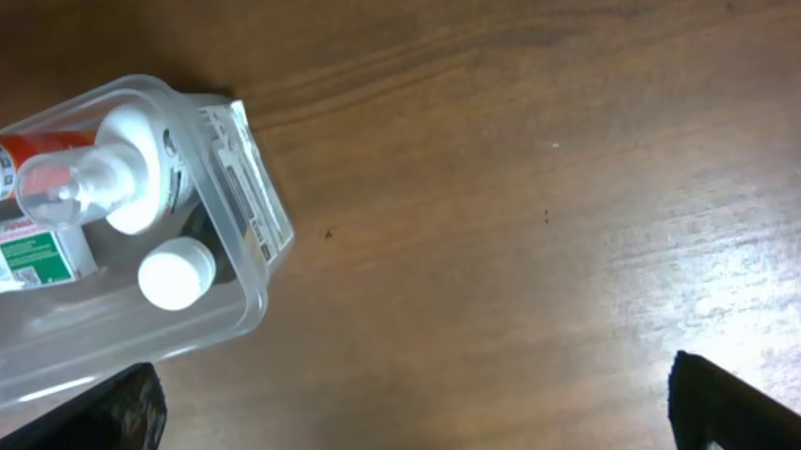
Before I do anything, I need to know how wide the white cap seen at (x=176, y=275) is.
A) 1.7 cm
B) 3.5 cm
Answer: B) 3.5 cm
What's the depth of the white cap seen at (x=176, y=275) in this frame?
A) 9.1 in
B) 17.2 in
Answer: A) 9.1 in
